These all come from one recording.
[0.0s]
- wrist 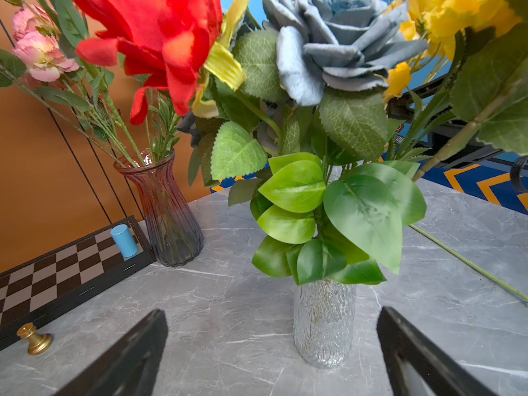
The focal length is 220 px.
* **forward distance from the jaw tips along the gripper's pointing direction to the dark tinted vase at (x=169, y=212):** 302mm
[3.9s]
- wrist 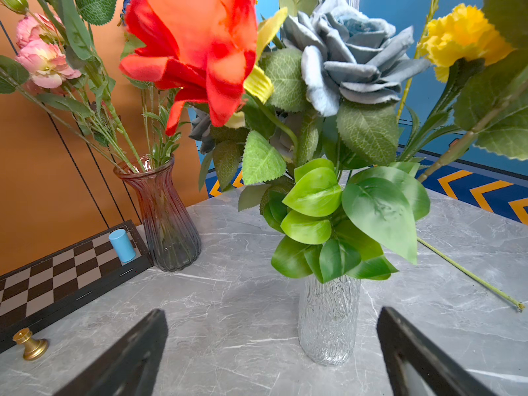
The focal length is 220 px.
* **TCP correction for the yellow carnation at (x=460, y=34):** 111mm right, 108mm up
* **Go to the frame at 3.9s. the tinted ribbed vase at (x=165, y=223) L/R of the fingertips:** left
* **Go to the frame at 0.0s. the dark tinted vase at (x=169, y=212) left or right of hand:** left
